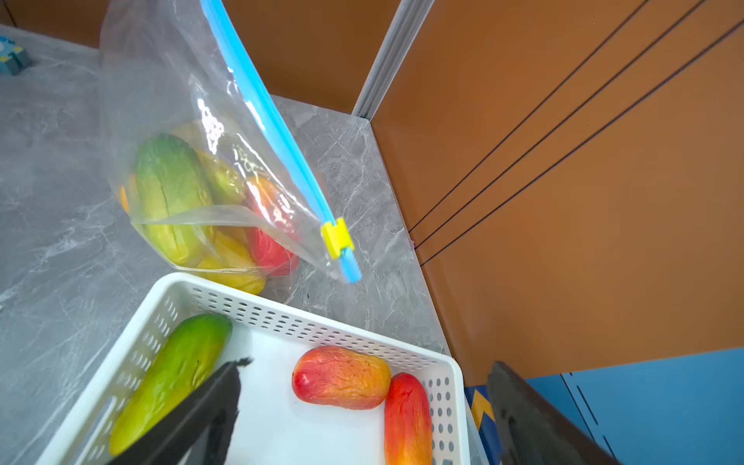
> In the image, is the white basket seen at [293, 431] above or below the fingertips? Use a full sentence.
In the image, the white basket seen at [293, 431] is below the fingertips.
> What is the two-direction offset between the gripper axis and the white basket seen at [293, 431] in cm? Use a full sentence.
Aiming the tool tip at the white basket without moving forward requires 7.9 cm left and 22.6 cm down.
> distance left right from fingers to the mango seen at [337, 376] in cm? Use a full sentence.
The side-to-side move that centers the gripper on the mango seen at [337, 376] is 3.1 cm left.
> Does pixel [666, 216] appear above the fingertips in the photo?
Yes.
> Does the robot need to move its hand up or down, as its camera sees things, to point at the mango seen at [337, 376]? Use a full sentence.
Aiming the end effector at the mango seen at [337, 376] requires, in the camera image, a move down.
